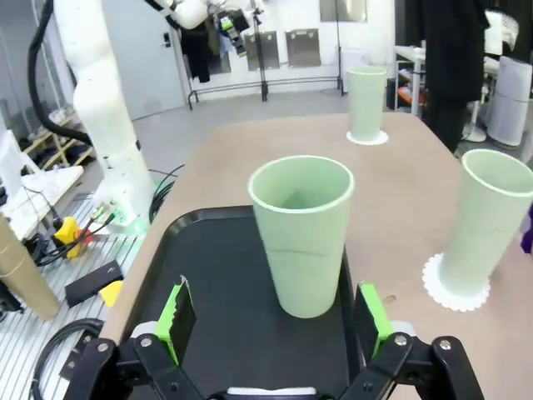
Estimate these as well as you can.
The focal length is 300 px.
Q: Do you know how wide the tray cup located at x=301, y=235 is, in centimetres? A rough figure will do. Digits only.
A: 8
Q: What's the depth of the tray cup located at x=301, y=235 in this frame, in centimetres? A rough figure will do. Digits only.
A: 23
